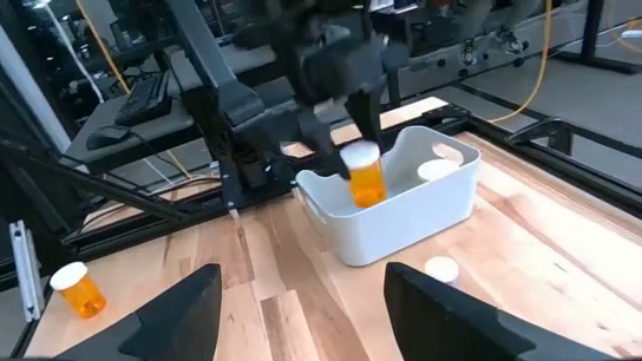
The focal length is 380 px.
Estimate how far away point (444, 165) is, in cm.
44.5
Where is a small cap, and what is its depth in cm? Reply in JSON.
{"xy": [360, 153], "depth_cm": 42.0}
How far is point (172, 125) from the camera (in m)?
0.945
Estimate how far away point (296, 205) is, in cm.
59.4
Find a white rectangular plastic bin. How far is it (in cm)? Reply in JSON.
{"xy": [425, 205], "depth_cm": 42.2}
